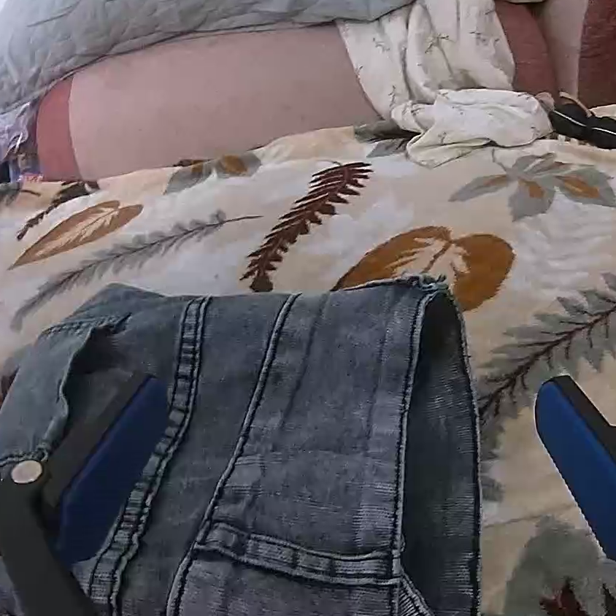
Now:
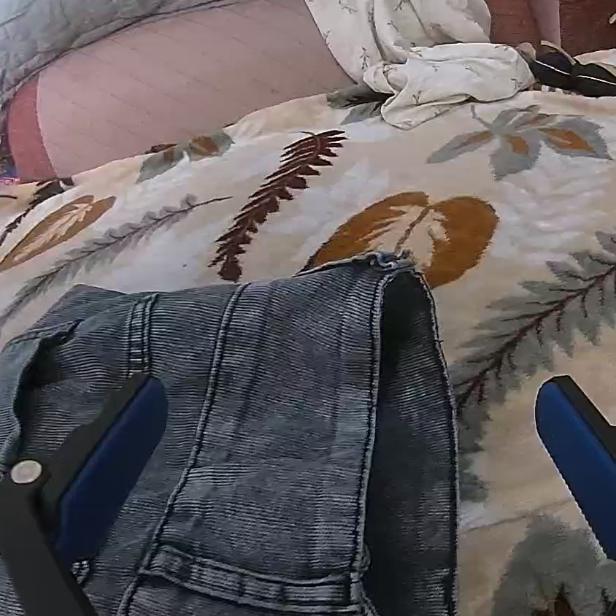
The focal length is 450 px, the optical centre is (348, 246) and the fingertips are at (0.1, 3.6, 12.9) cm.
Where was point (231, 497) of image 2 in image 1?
[282, 482]
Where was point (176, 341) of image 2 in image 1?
[229, 340]
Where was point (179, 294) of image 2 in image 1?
[231, 298]
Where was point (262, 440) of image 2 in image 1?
[306, 435]
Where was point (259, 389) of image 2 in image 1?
[304, 389]
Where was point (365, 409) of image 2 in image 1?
[398, 414]
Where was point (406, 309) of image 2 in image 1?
[439, 327]
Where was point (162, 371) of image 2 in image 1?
[212, 368]
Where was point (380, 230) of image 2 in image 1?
[406, 259]
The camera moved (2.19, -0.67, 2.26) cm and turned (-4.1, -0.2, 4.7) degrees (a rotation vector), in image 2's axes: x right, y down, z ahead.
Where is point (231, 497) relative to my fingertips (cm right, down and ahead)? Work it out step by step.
In image 1: (282, 482)
Lens distortion: too large to triangulate
Depth by eye ≈ 13.0 cm
Right of the camera ≈ -3.9 cm
Down from the camera ≈ 8.4 cm
Offset = (right, down, depth) - fingertips = (-3.9, 8.4, 13.0) - (0.1, 3.6, 12.9) = (-4.0, 4.8, 0.1) cm
Between the fingers? no
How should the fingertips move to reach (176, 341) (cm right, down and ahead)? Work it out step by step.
In image 1: (229, 340)
Lens distortion: too large to triangulate
Depth by eye ≈ 17.5 cm
Right of the camera ≈ -7.2 cm
Down from the camera ≈ 3.9 cm
Offset = (right, down, depth) - fingertips = (-7.2, 3.9, 17.5) - (0.1, 3.6, 12.9) = (-7.3, 0.3, 4.6) cm
Between the fingers? no
